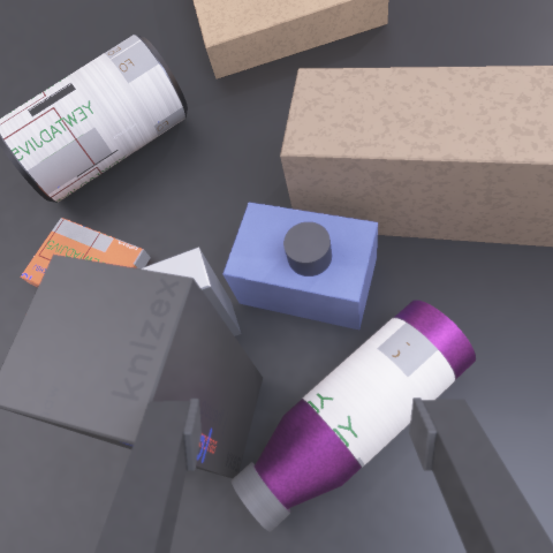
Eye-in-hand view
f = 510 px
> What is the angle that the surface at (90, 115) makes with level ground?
About 44°.
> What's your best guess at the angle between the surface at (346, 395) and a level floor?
About 12°.
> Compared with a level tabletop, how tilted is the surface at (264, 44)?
About 90°.
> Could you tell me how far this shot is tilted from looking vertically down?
About 27°.
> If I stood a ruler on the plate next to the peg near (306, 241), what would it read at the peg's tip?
About 1.7 cm.
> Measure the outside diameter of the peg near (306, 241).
About 2.4 cm.
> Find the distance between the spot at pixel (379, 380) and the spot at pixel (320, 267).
About 6.4 cm.
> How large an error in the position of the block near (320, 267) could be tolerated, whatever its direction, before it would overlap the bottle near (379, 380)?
About 1.3 cm.
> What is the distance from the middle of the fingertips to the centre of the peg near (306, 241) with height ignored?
About 10.1 cm.
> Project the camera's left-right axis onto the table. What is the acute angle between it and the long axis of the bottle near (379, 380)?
About 40°.
